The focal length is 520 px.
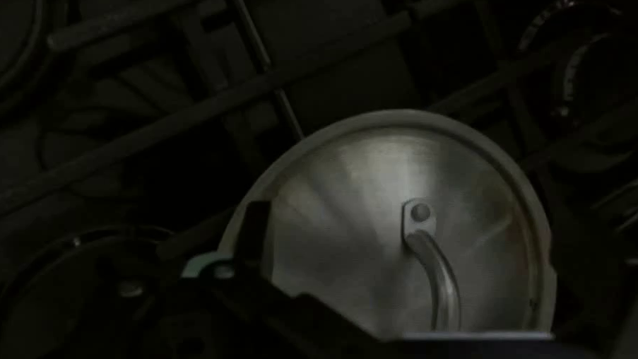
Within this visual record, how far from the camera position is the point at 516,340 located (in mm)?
98

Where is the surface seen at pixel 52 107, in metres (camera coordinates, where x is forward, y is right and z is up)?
(0.256, -0.133, 0.036)

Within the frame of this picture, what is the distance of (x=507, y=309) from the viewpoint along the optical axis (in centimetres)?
28.9

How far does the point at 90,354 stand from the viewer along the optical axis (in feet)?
0.297

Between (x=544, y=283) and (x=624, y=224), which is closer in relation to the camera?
(x=544, y=283)

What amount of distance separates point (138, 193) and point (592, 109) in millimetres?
275

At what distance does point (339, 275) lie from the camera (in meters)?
0.254

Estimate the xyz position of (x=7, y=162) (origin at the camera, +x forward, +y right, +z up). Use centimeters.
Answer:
(25.3, -15.3, 0.8)

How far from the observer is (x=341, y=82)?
0.286 metres

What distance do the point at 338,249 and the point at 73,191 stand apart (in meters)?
0.134

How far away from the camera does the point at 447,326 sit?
235mm

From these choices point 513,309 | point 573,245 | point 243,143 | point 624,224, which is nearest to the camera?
point 573,245

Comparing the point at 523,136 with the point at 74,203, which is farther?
the point at 523,136

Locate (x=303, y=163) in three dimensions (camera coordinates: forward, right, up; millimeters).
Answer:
(243, -7, 8)

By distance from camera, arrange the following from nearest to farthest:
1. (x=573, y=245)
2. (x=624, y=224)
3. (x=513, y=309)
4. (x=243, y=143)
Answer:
1. (x=573, y=245)
2. (x=243, y=143)
3. (x=513, y=309)
4. (x=624, y=224)

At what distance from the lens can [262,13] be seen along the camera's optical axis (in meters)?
0.272

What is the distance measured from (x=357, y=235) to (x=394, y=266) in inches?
1.01

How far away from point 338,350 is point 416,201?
0.594 ft

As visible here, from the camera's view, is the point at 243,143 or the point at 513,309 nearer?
the point at 243,143

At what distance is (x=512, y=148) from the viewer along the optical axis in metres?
0.314

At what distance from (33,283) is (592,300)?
24.6 cm

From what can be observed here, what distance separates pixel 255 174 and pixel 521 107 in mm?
160

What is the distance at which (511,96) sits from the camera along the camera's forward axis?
0.297m
